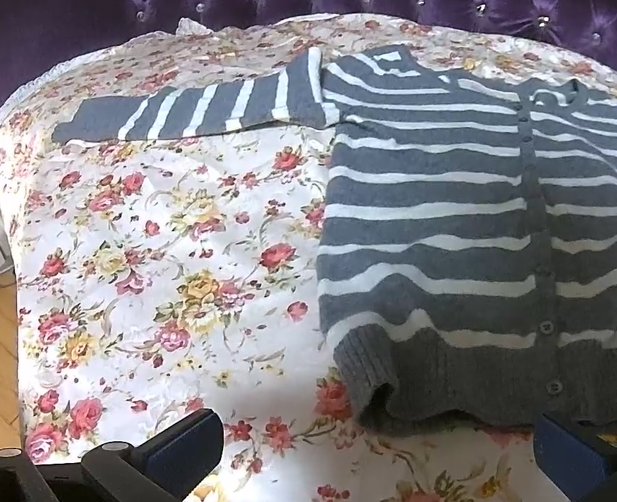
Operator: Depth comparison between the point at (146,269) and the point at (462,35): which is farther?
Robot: the point at (462,35)
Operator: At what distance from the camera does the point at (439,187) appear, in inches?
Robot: 13.3 inches
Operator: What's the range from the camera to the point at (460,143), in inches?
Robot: 14.7 inches
